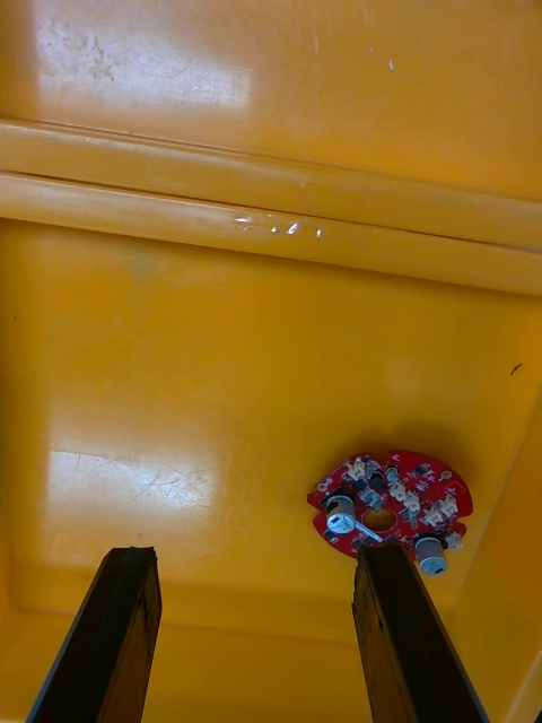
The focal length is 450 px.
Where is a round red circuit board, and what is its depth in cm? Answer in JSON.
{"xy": [417, 495], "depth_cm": 25.1}
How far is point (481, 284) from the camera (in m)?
0.16
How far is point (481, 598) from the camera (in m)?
0.28
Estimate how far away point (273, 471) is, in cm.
26.4
